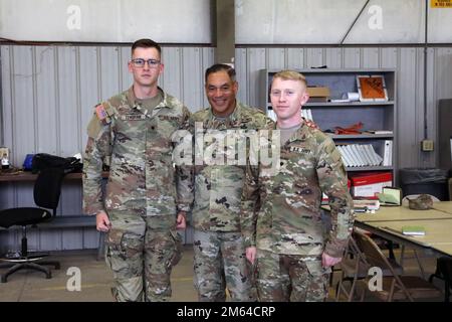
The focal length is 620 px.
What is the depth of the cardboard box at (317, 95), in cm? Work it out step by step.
Edge pixels: (307, 92), (330, 92)
Real size ≈ 27.3 cm
Size in the image = 330 - 307 = 23 px
Distance = focal length × real size / size in the image = 620 × 27.3 / 23 = 735.9 cm
